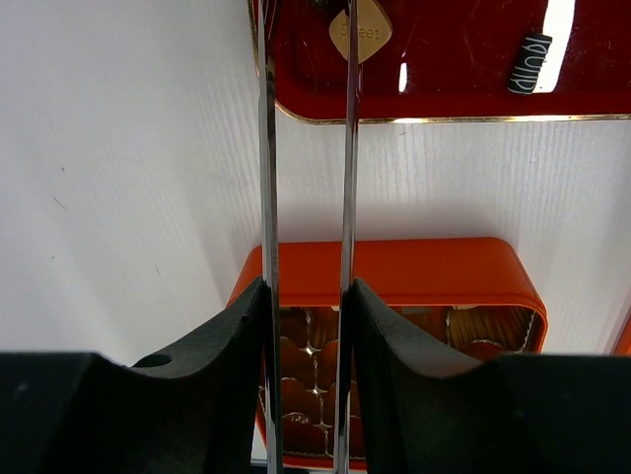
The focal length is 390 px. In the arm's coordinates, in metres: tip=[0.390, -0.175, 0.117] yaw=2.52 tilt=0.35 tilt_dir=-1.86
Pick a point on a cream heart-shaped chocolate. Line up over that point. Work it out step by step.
Cream heart-shaped chocolate: pixel (373, 22)
Where the gripper would land: (328, 182)
Gap right in the picture ≈ 0.019 m
Gap up in the picture ≈ 0.087 m
Picture right, in the arm's axes = (cos(yaw), sin(yaw)) = (cos(2.52), sin(2.52)) = (-0.813, 0.582)
Picture up, in the arm's axes = (-sin(yaw), cos(yaw)) = (-0.582, -0.813)
Move = gap right · picture right + gap up · picture up = 0.019 · (-0.813, 0.582) + 0.087 · (-0.582, -0.813) = (-0.066, -0.060) m
New position = tip + move = (0.390, -0.175) + (-0.066, -0.060) = (0.324, -0.235) m
Distance to move = √((-0.066)² + (-0.060)²) = 0.089 m
Lined up to begin with (within 0.02 m)? 0.089 ≥ 0.02, so no
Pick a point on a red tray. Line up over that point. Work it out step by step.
Red tray: pixel (458, 46)
Where the gripper would land: (328, 182)
Gap right in the picture ≈ 0.062 m
Gap up in the picture ≈ 0.077 m
Picture right, in the arm's axes = (cos(yaw), sin(yaw)) = (cos(2.52), sin(2.52)) = (-0.813, 0.582)
Picture up, in the arm's axes = (-sin(yaw), cos(yaw)) = (-0.582, -0.813)
Move = gap right · picture right + gap up · picture up = 0.062 · (-0.813, 0.582) + 0.077 · (-0.582, -0.813) = (-0.095, -0.027) m
New position = tip + move = (0.390, -0.175) + (-0.095, -0.027) = (0.295, -0.202) m
Distance to move = √((-0.095)² + (-0.027)²) = 0.099 m
Lined up to begin with (within 0.02 m)? 0.099 ≥ 0.02, so no
